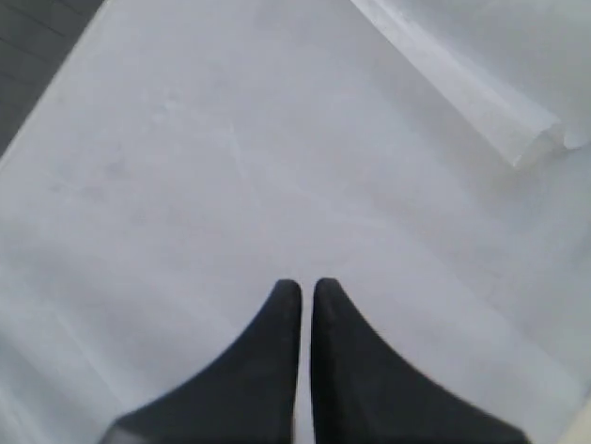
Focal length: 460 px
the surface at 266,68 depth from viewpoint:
73.1cm
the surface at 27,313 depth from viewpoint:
79.9cm
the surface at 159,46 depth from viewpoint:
76.4cm
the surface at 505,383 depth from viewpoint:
66.7cm
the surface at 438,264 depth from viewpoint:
68.2cm
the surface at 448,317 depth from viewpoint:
68.0cm
